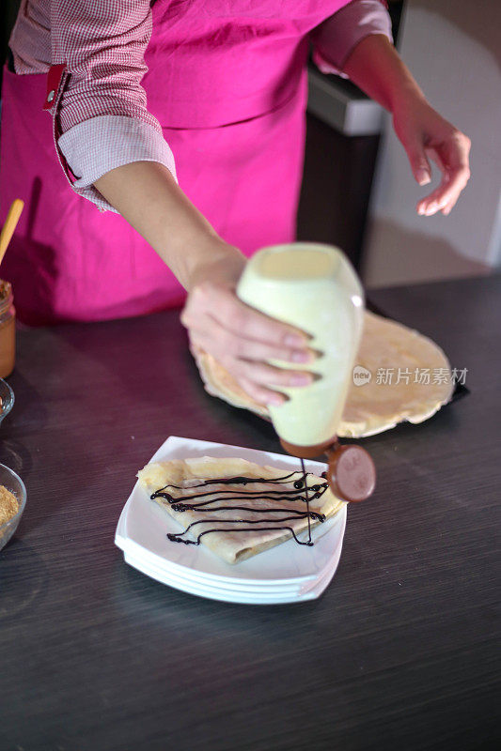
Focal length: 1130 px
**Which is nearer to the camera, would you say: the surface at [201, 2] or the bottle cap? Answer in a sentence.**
Depth-wise, of the surface at [201, 2] and the bottle cap, the nearer is the bottle cap.

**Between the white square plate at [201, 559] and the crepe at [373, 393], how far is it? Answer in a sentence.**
The 3D distance between the crepe at [373, 393] and the white square plate at [201, 559] comes to 0.376 m.

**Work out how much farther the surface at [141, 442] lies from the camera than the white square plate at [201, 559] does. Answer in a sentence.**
The surface at [141, 442] is farther from the camera than the white square plate at [201, 559] by 0.185 m.

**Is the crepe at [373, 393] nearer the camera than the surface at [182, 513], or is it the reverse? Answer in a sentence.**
Between the surface at [182, 513] and the crepe at [373, 393], the nearer to the camera turns out to be the surface at [182, 513].

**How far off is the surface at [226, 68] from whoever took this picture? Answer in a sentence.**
The surface at [226, 68] appears at a camera distance of 1.283 m.

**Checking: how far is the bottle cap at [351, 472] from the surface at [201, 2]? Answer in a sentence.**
The surface at [201, 2] lies at a distance from the bottle cap at [351, 472] of about 0.578 m.

